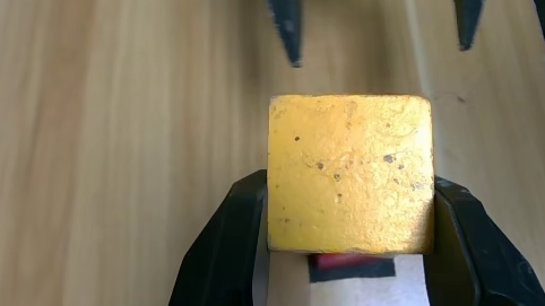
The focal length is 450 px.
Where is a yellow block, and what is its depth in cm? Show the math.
Location: (351, 173)
Opposite edges: (268, 174), (433, 174)
Apparent size = 433 - 268 = 165 px
Real size: about 4.0 cm
Distance = focal length * real size / apparent size = 450 * 4.0 / 165 = 10.9 cm
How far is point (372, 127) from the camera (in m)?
0.110
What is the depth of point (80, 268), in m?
0.258
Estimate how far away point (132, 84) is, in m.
0.299
